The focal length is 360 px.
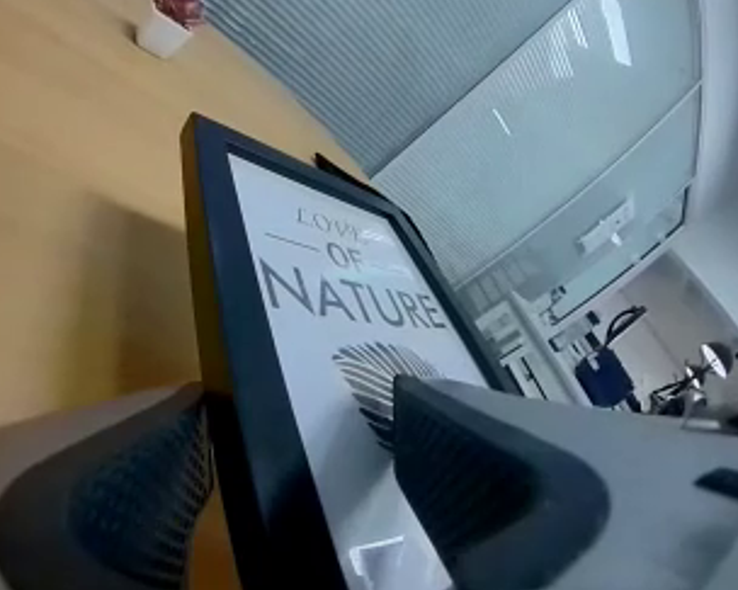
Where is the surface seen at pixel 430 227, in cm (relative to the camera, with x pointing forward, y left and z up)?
(173.5, -29.9, 31.5)

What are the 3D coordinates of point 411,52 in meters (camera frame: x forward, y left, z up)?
(1.024, -0.162, 0.771)

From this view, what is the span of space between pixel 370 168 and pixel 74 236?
1.295 metres

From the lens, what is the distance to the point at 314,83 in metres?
1.008

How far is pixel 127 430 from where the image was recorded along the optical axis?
0.065m

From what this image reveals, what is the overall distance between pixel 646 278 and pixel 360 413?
4.880 m

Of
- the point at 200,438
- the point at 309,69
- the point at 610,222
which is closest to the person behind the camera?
the point at 200,438

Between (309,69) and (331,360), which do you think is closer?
(331,360)

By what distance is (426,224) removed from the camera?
1712 millimetres

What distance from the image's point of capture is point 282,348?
109 mm

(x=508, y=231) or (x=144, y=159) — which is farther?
(x=508, y=231)

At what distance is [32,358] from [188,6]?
1.238ft

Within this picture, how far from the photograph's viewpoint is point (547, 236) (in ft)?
7.188

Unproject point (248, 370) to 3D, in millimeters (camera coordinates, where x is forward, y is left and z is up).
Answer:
(97, 32, -21)

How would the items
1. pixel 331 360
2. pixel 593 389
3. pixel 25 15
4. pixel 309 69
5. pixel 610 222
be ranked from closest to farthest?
pixel 331 360 < pixel 25 15 < pixel 309 69 < pixel 593 389 < pixel 610 222

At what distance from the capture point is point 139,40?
0.282 m

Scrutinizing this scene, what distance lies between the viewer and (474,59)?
1.114 m

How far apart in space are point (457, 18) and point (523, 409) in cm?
129.9

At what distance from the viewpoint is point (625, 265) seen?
10.248 ft

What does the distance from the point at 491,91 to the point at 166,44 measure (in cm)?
127.5

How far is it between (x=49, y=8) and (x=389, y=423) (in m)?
0.418

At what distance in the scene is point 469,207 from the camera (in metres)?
1.718

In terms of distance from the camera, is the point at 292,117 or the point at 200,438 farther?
the point at 292,117
